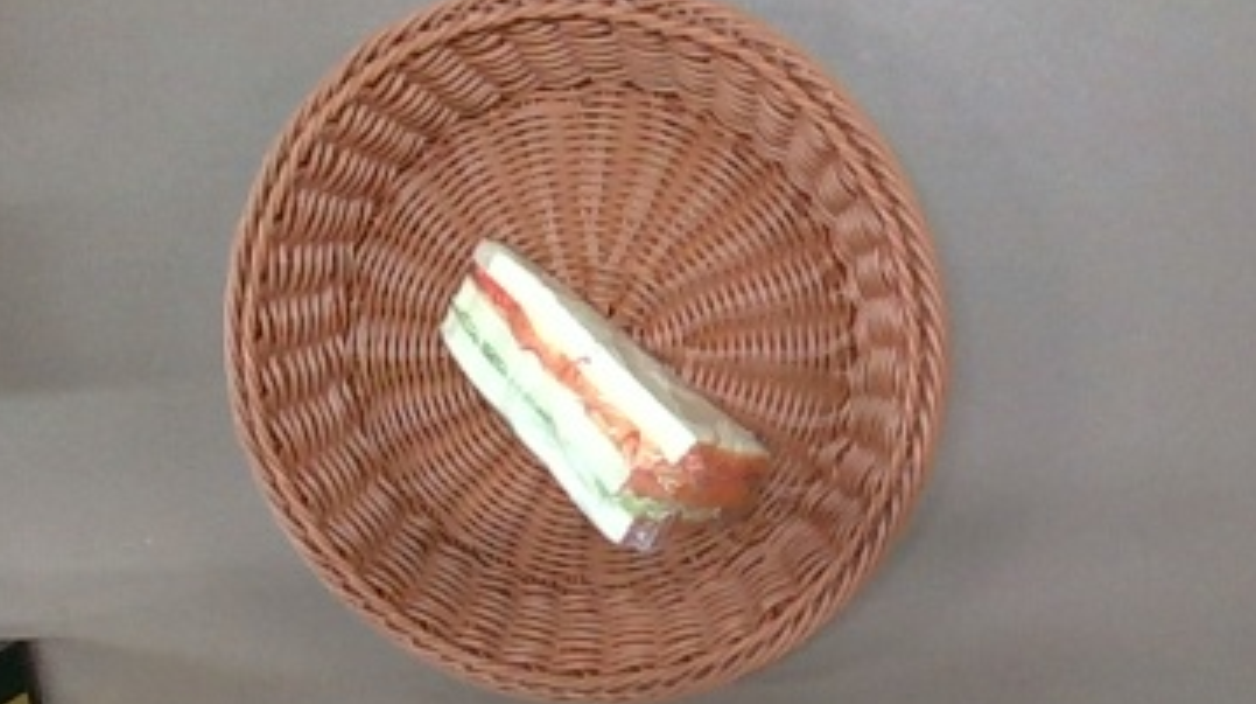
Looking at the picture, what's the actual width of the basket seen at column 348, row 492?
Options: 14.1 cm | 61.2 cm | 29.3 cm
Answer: 29.3 cm
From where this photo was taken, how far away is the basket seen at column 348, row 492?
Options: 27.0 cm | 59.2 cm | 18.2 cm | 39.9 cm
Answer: 59.2 cm
